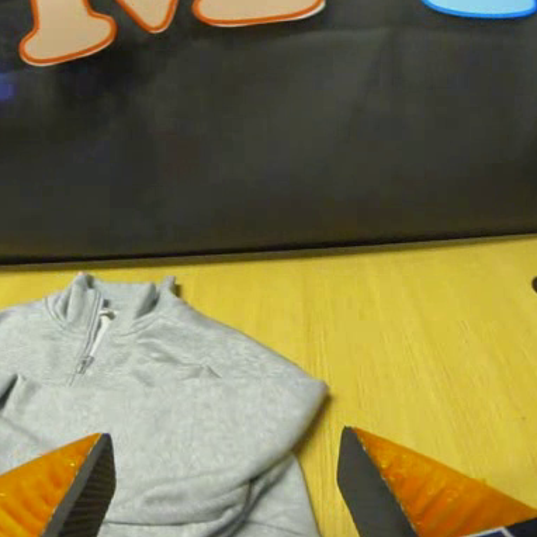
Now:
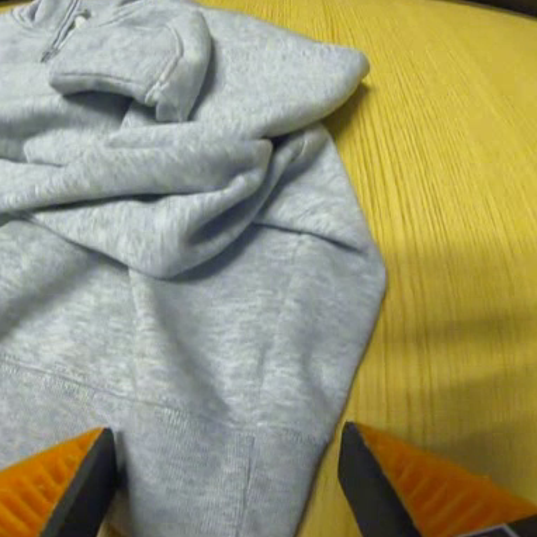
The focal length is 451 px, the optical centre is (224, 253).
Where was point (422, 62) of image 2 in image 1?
[378, 352]
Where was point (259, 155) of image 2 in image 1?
[242, 501]
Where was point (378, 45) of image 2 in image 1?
[344, 339]
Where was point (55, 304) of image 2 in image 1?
out of view
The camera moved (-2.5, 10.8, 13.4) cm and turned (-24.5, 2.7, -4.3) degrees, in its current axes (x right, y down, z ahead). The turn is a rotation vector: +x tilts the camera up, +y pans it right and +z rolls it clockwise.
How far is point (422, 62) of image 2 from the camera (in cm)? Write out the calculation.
In image 1: (378, 352)
Lens distortion: too large to triangulate
Depth ≈ 30.4 cm
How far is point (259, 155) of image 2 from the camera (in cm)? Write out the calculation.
In image 1: (242, 501)
Lens distortion: too large to triangulate
Depth ≈ 17.9 cm
